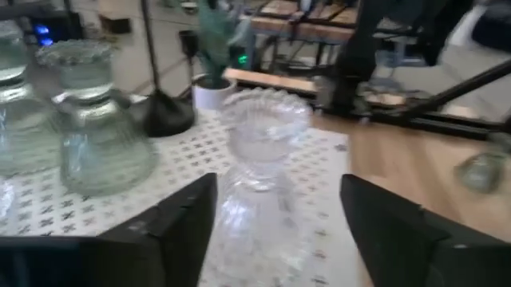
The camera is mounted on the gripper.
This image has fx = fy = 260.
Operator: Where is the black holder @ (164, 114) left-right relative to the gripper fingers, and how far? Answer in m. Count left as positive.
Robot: +0.097
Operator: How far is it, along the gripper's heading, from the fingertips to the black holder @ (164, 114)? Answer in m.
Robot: 0.138
